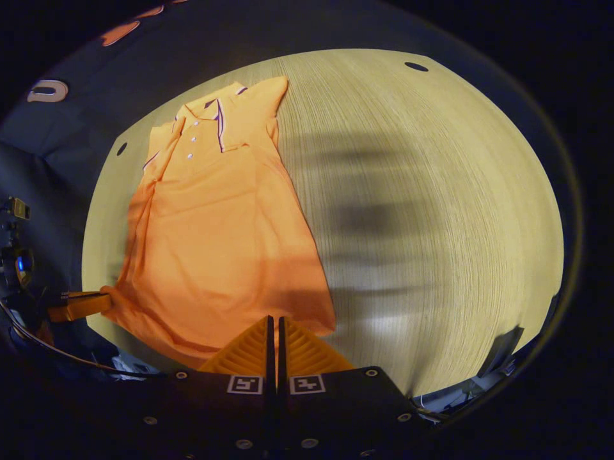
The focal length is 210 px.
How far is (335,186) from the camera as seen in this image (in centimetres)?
20.4

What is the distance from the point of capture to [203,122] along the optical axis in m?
0.278

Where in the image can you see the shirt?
(219, 236)

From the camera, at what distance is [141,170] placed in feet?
0.957

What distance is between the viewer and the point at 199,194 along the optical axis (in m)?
0.227

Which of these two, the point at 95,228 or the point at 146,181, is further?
the point at 95,228

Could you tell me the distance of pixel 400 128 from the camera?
0.686 ft

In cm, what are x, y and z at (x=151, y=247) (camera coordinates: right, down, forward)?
(-20.6, 2.6, 21.6)

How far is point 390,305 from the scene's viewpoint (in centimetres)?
16.5

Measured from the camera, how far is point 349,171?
0.205 m

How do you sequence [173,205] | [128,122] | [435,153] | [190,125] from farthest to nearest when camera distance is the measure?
[128,122] > [190,125] > [173,205] > [435,153]

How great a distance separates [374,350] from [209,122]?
16.65 inches

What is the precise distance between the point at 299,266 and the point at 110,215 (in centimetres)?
42.3

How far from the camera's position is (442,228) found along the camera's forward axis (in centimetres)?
17.2

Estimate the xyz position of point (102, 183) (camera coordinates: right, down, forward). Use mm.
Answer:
(-585, -167, 353)

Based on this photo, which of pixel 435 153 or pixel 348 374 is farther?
pixel 435 153

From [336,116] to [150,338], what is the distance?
0.413 metres

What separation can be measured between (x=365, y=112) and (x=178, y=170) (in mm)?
285
